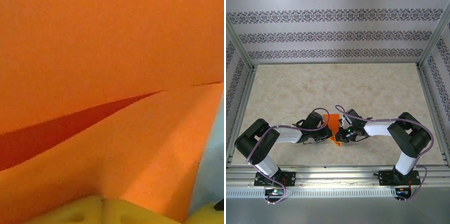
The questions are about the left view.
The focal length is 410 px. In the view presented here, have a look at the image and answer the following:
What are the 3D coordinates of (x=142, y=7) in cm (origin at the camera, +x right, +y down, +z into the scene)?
(0.7, -2.2, 8.4)

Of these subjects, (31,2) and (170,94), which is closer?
(31,2)

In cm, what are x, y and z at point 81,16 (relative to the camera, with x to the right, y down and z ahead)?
(-0.6, -1.8, 7.4)

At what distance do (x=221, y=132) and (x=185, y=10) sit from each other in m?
0.051

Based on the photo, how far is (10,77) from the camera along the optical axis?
0.068m

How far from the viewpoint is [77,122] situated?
0.083 m

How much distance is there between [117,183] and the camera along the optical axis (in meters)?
0.099

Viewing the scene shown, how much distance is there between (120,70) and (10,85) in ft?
0.087

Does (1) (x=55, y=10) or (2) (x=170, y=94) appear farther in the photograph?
(2) (x=170, y=94)

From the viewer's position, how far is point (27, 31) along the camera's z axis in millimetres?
67

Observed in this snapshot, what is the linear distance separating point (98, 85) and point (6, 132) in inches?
0.86

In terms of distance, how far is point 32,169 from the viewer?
78mm

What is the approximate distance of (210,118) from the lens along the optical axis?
11.9 cm

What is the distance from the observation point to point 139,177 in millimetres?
104

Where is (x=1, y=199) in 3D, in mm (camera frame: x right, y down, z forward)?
(-20, 16, 76)

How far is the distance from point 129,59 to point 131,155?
2.5cm

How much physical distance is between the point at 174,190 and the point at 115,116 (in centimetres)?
3.9

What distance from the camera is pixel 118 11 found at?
0.080m

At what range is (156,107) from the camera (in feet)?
0.326

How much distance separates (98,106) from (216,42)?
42mm
